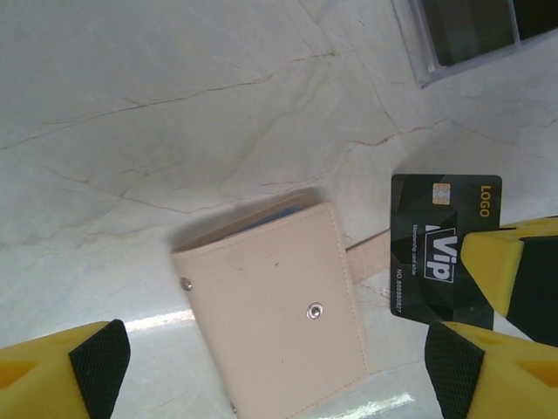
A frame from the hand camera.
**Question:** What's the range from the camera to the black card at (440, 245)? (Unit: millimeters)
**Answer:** 180mm

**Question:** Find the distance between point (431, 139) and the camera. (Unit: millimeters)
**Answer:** 200mm

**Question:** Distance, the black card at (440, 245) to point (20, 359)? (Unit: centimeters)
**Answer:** 17.8cm

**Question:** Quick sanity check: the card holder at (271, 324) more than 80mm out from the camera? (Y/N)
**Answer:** Y

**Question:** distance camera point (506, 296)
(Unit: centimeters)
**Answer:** 14.1cm

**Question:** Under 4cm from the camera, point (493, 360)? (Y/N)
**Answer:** N

